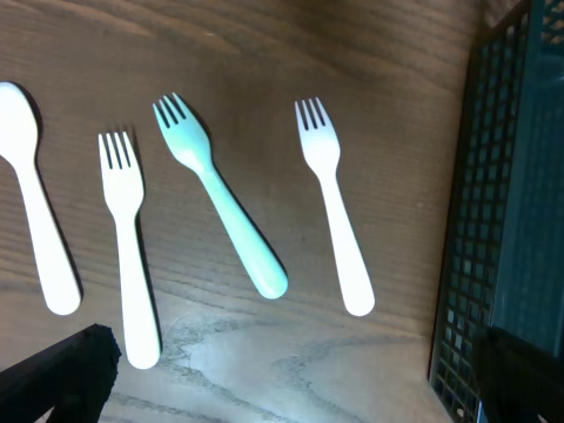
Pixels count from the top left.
What is the direct line distance between the spot at (119, 54) and the spot at (383, 42)?
(A) 18.7 cm (B) 31.1 cm
A
I'd like the distance from the camera to the spot at (477, 122).
(A) 25.4 cm (B) 35.8 cm
A
Kindly provide the distance between the spot at (13, 385) and the spot at (477, 122).
(A) 49.5 cm (B) 27.5 cm
B
how far away is the spot at (19, 355) from the camera in this shot
(A) 15.0 cm (B) 26.3 cm
B
